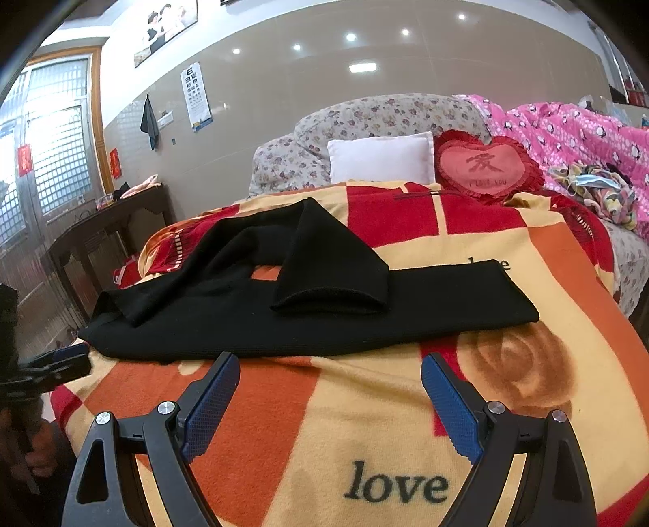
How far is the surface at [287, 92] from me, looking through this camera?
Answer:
Looks like 108 cm.
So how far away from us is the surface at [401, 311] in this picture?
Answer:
21 cm from the camera.
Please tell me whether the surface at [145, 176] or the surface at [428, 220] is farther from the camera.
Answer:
The surface at [145, 176] is more distant.
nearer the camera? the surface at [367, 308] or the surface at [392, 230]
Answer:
The surface at [367, 308], by the look of it.
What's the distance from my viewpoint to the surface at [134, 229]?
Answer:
I'd say 177 cm.
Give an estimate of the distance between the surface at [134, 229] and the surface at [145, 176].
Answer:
Roughly 55 cm.
